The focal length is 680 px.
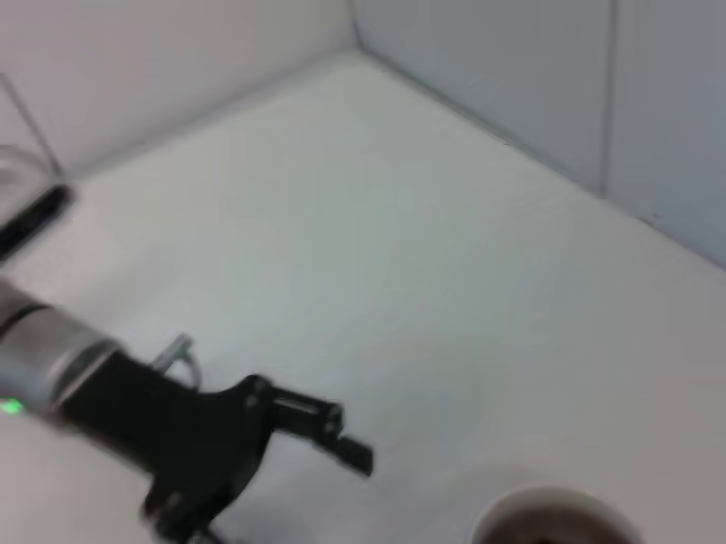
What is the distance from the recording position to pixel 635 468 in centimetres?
40.0

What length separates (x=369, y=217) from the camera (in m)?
0.605

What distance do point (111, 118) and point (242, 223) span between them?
223 mm

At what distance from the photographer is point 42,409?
0.350m

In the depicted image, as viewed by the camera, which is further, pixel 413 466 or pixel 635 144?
pixel 635 144

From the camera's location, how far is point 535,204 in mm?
578

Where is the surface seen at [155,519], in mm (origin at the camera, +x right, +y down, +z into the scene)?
(-95, 109, 308)

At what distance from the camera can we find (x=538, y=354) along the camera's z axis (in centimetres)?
46.9

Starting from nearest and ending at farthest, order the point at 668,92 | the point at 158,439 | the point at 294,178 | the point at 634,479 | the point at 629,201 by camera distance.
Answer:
the point at 158,439 → the point at 634,479 → the point at 668,92 → the point at 629,201 → the point at 294,178

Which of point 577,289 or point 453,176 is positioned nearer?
point 577,289

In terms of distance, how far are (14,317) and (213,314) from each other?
0.647 ft

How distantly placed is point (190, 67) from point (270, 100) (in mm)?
92

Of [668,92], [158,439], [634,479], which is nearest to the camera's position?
[158,439]

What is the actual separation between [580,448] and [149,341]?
1.079ft

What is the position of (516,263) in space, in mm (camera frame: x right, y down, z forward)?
(113, -8, 534)

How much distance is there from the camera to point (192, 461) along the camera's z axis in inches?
12.66

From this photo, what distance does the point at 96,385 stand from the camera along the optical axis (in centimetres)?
35.2

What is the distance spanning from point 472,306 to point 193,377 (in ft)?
0.681

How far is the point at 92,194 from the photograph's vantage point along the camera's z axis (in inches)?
27.77

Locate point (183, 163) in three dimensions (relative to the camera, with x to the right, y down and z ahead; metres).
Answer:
(-0.195, -0.114, 0.717)

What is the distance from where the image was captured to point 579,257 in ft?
1.730

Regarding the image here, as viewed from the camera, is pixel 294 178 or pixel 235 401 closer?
pixel 235 401

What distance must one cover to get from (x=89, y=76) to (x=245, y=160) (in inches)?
6.95
